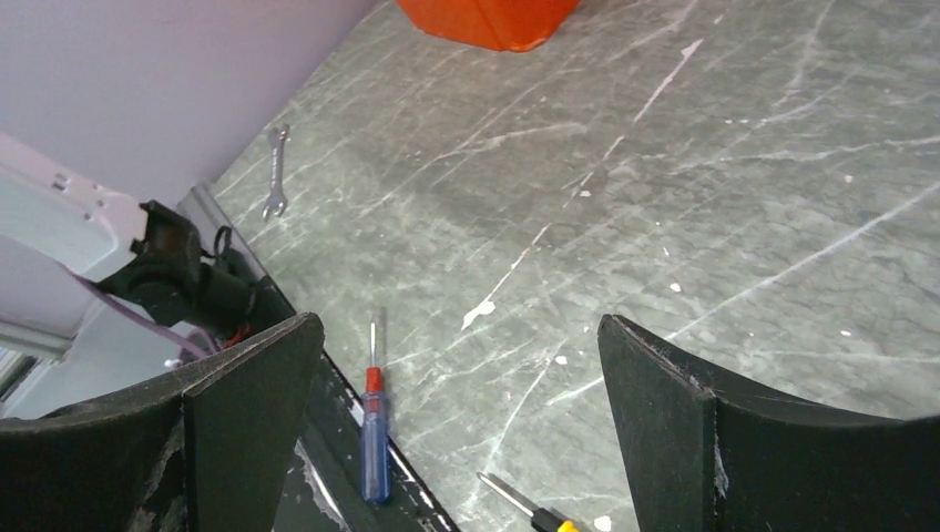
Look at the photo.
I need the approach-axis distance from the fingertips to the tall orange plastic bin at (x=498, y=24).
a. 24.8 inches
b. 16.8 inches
b

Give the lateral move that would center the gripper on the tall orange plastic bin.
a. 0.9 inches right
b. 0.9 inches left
a

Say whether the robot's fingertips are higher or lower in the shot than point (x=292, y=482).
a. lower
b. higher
b

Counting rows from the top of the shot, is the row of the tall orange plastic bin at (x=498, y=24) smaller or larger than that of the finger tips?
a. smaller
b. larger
a

